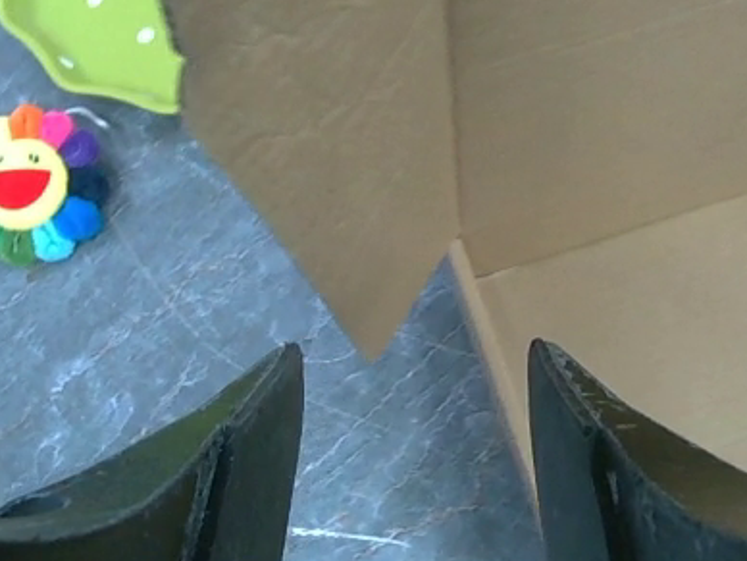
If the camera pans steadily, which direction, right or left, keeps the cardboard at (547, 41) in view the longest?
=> right
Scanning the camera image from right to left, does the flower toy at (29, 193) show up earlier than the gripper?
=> no
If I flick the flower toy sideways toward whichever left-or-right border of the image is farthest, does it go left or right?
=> right
